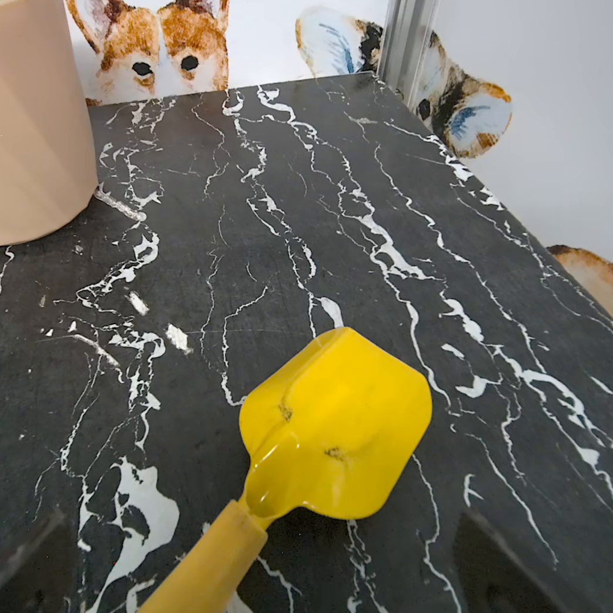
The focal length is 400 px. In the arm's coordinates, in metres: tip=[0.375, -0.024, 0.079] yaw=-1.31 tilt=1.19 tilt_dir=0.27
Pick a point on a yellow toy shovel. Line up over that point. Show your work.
Yellow toy shovel: at (335, 426)
Going straight down, the gripper lands at: (270, 581)
Offset right in the picture ≈ 0.026 m
Offset up in the picture ≈ 0.043 m
Picture right, in the arm's axes = (cos(yaw), sin(yaw)) = (cos(-1.31), sin(-1.31)) = (0.258, -0.966)
Picture up, in the arm's axes = (-sin(yaw), cos(yaw)) = (0.966, 0.258)
Move = offset right · picture right + offset up · picture up = 0.026 · (0.258, -0.966) + 0.043 · (0.966, 0.258) = (0.048, -0.014) m
Target = tip + move = (0.375, -0.024) + (0.048, -0.014) = (0.423, -0.038) m
Length of the move = √(0.048² + (-0.014)²) = 0.050 m
Lined up to begin with (within 0.02 m)? 0.050 ≥ 0.02, so no
